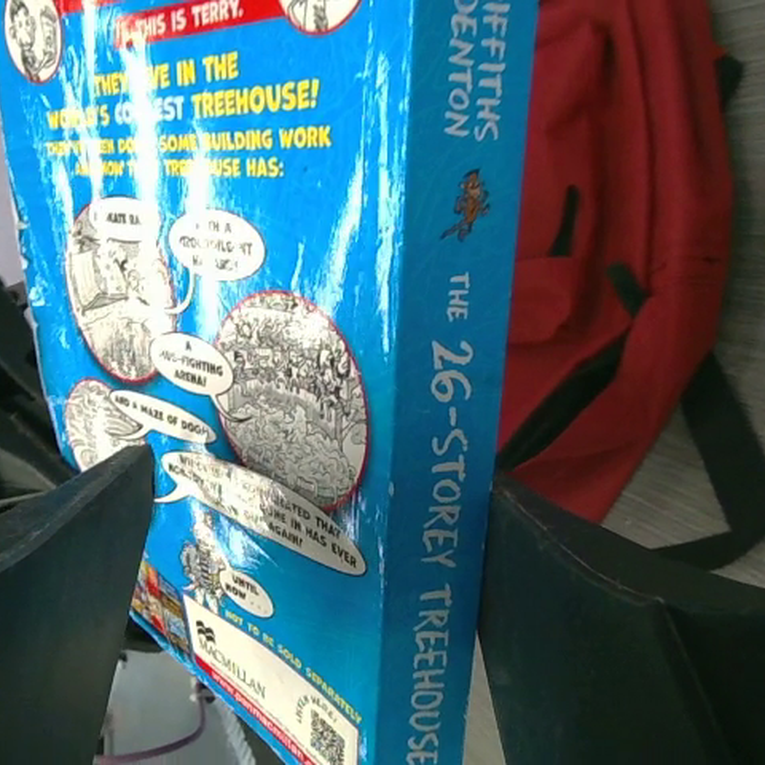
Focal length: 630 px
[request] Going by the photo, to move the blue book to where the red fabric at x=627, y=128 is, would you go right or left?
[reply] right
[request] From the camera's viewpoint, does the red fabric at x=627, y=128 sit closer or farther than the blue book?
[reply] farther
